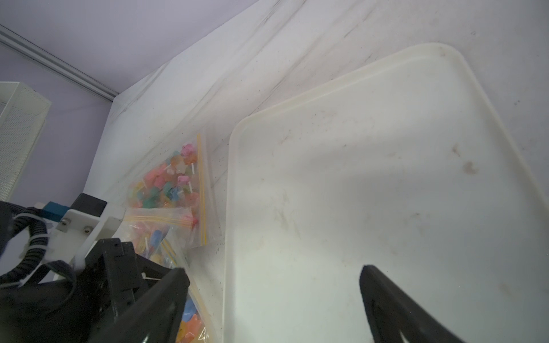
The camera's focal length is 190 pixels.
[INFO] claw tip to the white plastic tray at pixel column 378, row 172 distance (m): 0.149
